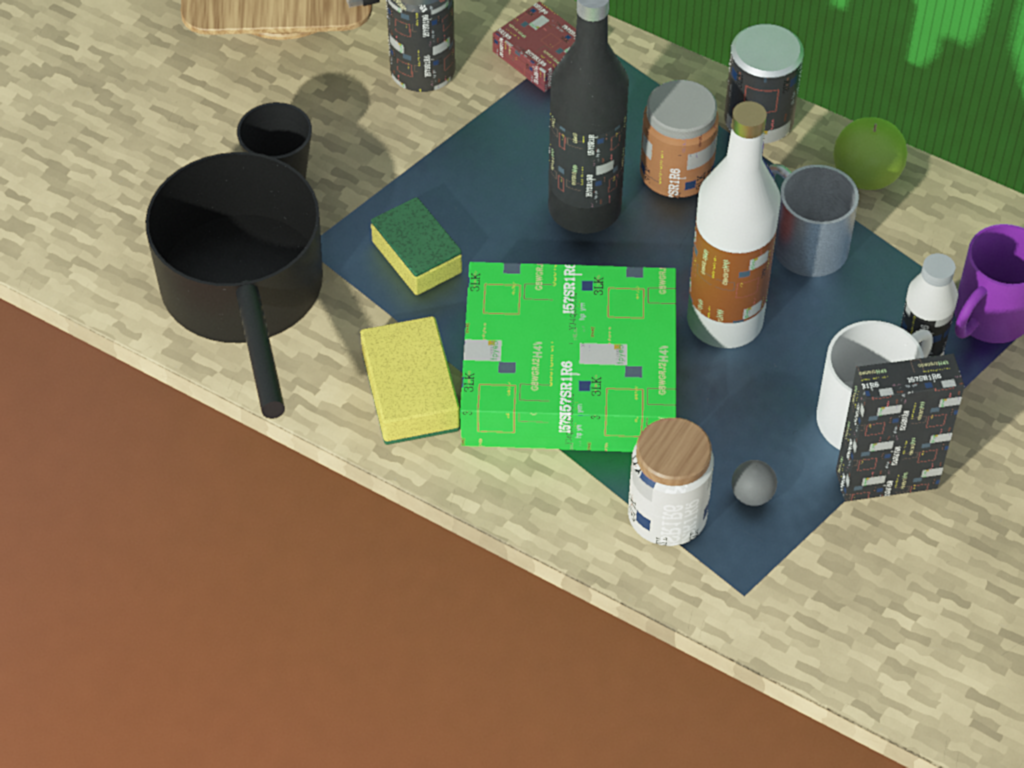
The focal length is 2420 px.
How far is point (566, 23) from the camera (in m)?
2.601
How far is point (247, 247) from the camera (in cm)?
245.4
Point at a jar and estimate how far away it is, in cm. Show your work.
Location: (678, 138)
Edge pixels: (675, 196), (683, 80)
Span in the image = sqrt((683 - 675)^2 + (196 - 80)^2) = 116 px
Real span ≈ 12.1 cm
Distance from the camera = focal length * real span / span in the image = 2420 * 12.1 / 116 = 252.4 cm
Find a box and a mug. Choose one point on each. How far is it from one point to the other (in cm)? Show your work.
Box: at (567, 355), depth ≈ 230.6 cm
Mug: at (992, 286), depth ≈ 232.4 cm
Gap in the image plane ≈ 41.4 cm
Depth gap = 232.4 - 230.6 = 1.8 cm
Total distance = sqrt(gap in the image plane^2 + depth gap^2) = sqrt(41.4^2 + 1.8^2) = 41.4 cm
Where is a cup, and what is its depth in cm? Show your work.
Location: (277, 133)
Edge pixels: (242, 117), (309, 146)
Span in the image = sqrt((309 - 242)^2 + (146 - 117)^2) = 73 px
Real span ≈ 7.5 cm
Distance from the camera = focal length * real span / span in the image = 2420 * 7.5 / 73 = 248.6 cm
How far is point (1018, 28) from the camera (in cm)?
265.3
